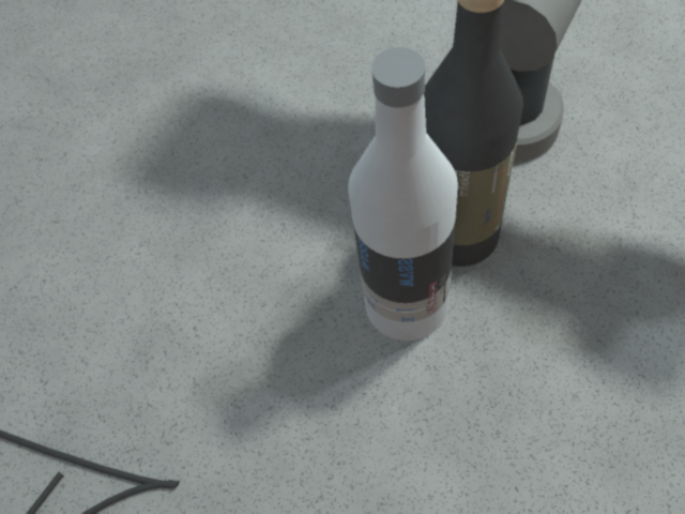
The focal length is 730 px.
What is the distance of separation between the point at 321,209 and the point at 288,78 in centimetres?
18.0

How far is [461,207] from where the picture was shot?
0.59 m

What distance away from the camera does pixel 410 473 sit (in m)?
0.59

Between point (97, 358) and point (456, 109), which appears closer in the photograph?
point (456, 109)

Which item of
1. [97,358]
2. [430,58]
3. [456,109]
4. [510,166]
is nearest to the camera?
[456,109]

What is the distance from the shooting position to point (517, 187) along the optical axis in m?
0.72

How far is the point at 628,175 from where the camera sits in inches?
28.15

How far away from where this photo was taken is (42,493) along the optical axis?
61.0 cm

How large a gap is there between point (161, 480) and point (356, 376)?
0.18 metres

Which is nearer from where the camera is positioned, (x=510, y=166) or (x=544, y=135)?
(x=510, y=166)

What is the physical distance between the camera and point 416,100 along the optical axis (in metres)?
0.42

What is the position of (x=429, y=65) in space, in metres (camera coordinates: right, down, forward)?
(0.097, -0.212, 0.809)

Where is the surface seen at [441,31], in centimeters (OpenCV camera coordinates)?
(11.3, -25.7, 83.3)

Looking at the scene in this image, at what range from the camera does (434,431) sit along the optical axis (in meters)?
0.61

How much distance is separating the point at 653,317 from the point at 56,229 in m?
0.58

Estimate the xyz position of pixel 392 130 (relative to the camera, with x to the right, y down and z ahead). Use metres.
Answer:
(0.030, -0.075, 0.435)

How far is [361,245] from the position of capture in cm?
54.2

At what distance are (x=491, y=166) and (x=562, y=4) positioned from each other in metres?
0.15

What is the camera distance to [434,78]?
0.52m

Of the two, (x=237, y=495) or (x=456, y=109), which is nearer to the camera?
(x=456, y=109)

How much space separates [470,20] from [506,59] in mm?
184

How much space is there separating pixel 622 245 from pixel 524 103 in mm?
162

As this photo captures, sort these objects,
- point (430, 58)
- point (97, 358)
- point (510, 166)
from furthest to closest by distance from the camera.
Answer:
point (430, 58)
point (97, 358)
point (510, 166)
